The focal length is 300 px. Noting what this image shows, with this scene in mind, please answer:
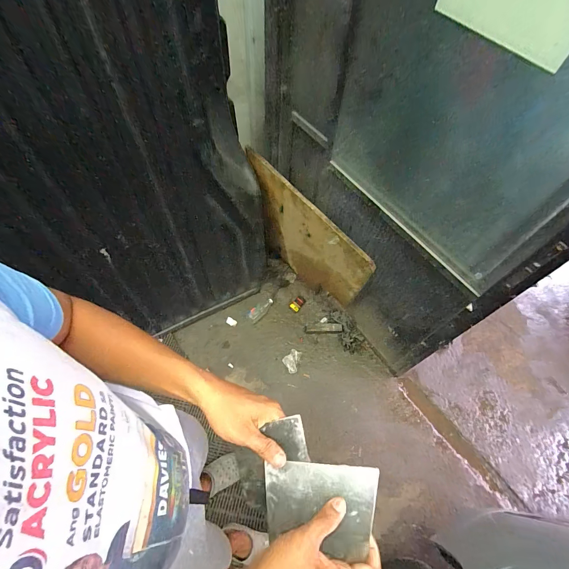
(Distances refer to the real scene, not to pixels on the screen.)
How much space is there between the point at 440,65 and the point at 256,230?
3.207ft

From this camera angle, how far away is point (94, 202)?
0.97 m

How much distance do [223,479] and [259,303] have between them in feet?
2.85

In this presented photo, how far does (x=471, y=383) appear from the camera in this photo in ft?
4.98

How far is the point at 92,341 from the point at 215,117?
36.01 inches

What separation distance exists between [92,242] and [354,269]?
0.94 m

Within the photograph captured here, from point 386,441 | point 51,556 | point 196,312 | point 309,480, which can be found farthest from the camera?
point 196,312

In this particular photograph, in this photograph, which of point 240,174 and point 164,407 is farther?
point 240,174

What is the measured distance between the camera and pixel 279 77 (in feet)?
4.36

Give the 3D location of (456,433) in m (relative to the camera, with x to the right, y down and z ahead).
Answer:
(0.847, 0.740, 1.384)

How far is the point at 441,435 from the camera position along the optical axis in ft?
4.53

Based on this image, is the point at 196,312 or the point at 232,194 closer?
the point at 232,194

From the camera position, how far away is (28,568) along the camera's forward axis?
19.2cm

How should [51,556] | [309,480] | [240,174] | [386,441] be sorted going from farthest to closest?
[386,441], [240,174], [309,480], [51,556]

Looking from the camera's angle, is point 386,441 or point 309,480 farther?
point 386,441

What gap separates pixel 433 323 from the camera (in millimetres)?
1116

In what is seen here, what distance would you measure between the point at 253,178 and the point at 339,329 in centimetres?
88.8

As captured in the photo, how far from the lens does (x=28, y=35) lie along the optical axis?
67.3cm

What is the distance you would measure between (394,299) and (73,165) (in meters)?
1.19

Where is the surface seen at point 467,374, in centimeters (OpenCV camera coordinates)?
(99.6, 49.4, 154.3)

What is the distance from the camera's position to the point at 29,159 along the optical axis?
32.88 inches

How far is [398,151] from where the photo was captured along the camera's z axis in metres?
0.98

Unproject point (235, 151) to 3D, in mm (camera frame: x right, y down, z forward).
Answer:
(-179, -493, 1179)
